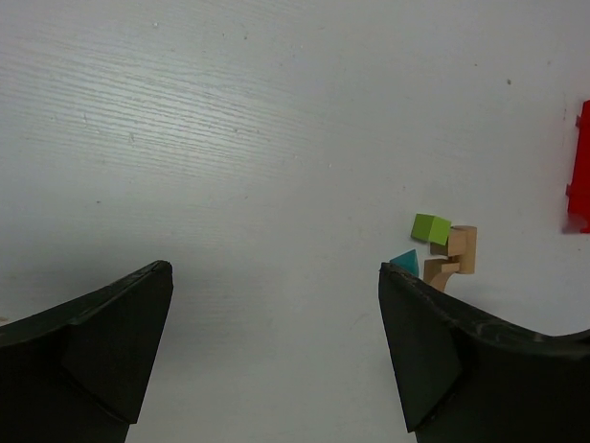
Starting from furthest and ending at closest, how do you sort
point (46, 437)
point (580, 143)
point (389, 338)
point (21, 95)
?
1. point (580, 143)
2. point (21, 95)
3. point (389, 338)
4. point (46, 437)

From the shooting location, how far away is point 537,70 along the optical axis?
448 millimetres

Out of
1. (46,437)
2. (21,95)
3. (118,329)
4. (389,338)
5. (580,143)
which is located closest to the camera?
(46,437)

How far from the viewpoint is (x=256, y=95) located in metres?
0.308

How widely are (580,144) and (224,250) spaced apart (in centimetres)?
48.4

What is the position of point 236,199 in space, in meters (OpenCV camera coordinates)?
(-0.049, -0.018, 0.310)

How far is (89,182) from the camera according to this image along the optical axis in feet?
0.864

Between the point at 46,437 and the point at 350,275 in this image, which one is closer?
the point at 46,437

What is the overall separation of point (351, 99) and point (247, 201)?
13.6 cm

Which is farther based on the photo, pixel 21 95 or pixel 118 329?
pixel 21 95

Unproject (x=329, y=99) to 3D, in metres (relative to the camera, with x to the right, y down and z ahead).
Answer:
(0.031, -0.109, 0.337)

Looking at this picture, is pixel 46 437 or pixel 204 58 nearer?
pixel 46 437

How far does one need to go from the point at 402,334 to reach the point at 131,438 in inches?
11.01

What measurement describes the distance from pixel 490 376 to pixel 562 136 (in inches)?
21.04

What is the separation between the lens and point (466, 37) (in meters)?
0.396

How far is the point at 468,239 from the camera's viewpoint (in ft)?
1.309

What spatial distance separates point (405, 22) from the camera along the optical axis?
36.1 cm

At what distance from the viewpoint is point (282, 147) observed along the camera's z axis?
0.322 m

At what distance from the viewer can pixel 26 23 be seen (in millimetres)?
238

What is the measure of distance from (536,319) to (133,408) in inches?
21.48

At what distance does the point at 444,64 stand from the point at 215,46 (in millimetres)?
237

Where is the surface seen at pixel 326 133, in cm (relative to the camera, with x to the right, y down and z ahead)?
(2.8, -7.8, 33.9)

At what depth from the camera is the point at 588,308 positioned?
553mm
